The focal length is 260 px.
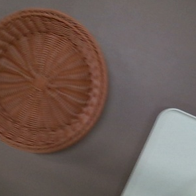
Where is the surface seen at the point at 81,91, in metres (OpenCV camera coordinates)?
(-0.035, -0.014, 0.559)

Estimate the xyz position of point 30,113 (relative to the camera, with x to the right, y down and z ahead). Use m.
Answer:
(-0.150, 0.036, 0.572)

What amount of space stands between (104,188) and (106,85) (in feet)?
0.779

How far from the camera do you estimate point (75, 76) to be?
561mm

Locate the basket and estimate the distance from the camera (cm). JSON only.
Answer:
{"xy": [38, 80], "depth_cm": 57.0}

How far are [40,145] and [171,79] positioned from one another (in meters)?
0.313

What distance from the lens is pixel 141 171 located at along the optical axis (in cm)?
56.2

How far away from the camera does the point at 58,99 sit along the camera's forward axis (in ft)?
1.855

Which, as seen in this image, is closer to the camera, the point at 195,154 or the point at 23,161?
the point at 195,154

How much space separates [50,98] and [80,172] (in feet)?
0.595

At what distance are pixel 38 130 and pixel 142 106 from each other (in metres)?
0.235

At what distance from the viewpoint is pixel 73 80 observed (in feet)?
1.841

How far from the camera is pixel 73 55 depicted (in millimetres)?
561

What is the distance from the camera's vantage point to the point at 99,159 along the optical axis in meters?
0.572

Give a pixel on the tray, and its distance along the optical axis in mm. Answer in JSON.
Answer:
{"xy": [173, 152], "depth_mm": 556}

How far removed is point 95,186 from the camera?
0.573 metres

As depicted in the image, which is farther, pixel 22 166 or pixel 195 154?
pixel 22 166

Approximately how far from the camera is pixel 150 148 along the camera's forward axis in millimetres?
559
